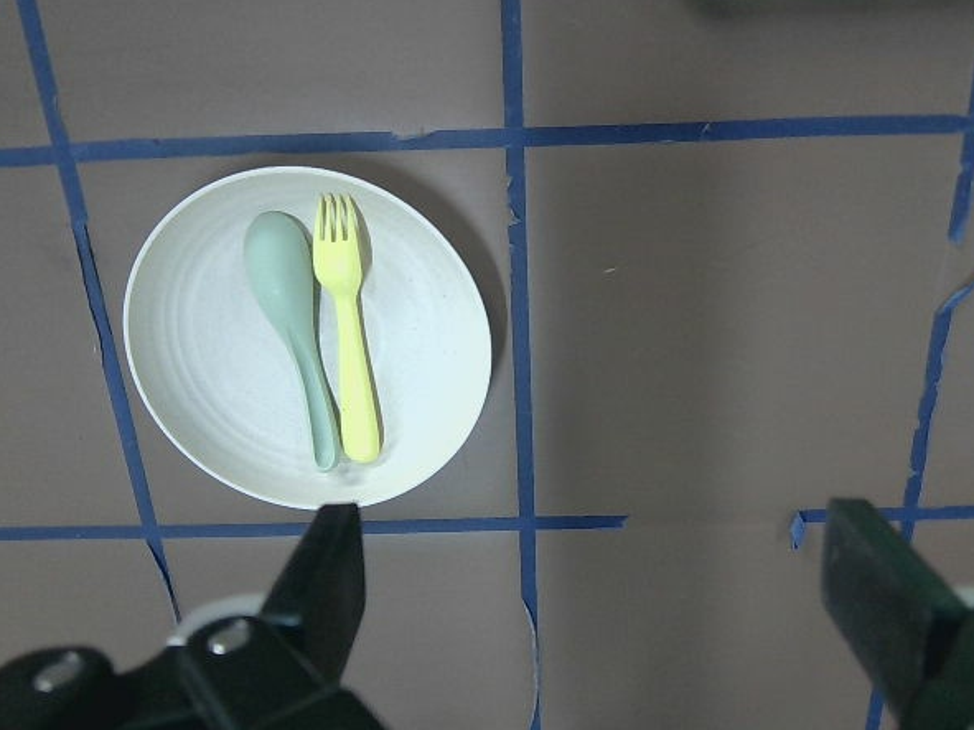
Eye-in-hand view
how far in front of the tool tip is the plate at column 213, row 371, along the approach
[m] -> about 0.273 metres
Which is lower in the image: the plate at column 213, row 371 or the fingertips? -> the fingertips
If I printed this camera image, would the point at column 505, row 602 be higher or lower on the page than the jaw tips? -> lower
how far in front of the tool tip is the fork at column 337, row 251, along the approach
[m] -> about 0.254 metres
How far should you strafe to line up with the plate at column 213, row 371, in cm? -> left by 20.2 centimetres
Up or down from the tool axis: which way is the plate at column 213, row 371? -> down
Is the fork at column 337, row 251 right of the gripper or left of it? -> left
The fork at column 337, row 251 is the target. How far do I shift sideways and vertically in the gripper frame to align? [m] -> left by 0.122 metres; up by 0.029 metres
